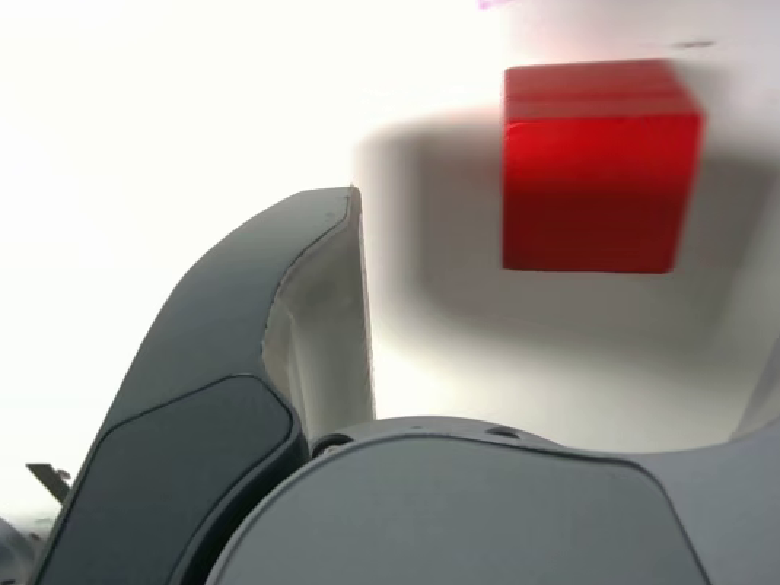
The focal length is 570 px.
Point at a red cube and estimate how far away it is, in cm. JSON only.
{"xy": [599, 134], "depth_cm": 11.7}
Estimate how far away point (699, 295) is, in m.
0.179
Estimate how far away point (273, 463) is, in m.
0.064
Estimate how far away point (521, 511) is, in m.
0.053
